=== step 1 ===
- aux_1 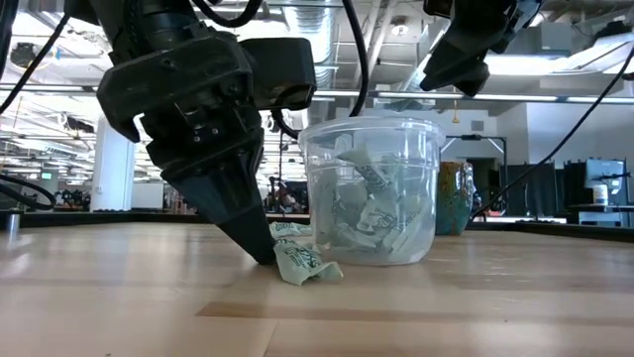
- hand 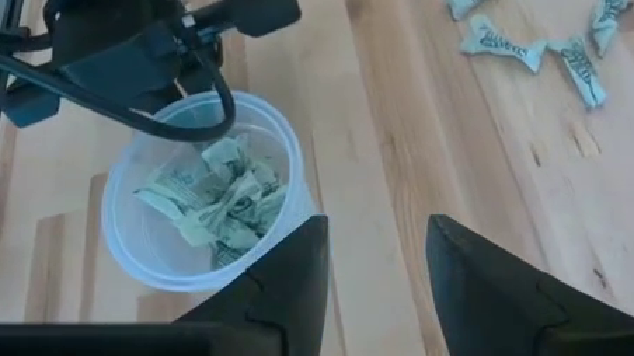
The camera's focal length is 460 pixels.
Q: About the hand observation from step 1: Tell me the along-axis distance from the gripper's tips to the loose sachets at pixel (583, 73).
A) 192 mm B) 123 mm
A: A
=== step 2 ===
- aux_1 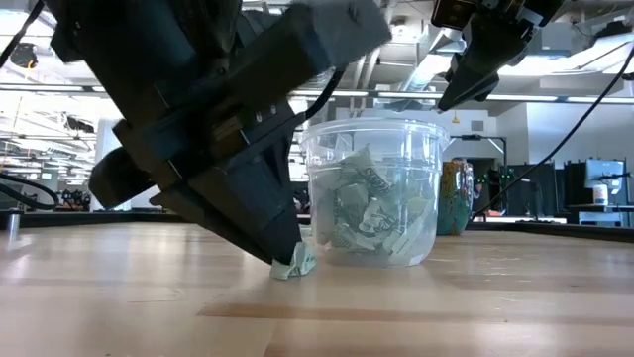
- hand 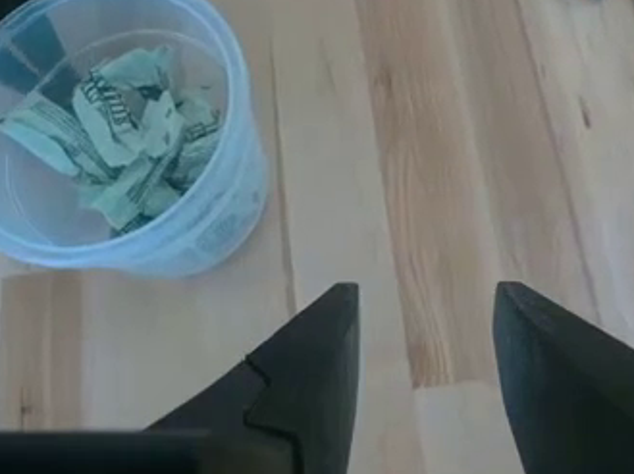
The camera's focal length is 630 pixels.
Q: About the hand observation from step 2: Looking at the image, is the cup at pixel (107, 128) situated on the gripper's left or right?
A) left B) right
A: A
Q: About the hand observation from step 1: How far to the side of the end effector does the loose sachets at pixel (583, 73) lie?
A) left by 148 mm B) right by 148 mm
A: B
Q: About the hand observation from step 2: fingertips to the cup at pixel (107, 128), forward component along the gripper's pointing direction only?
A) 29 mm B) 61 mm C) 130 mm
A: C
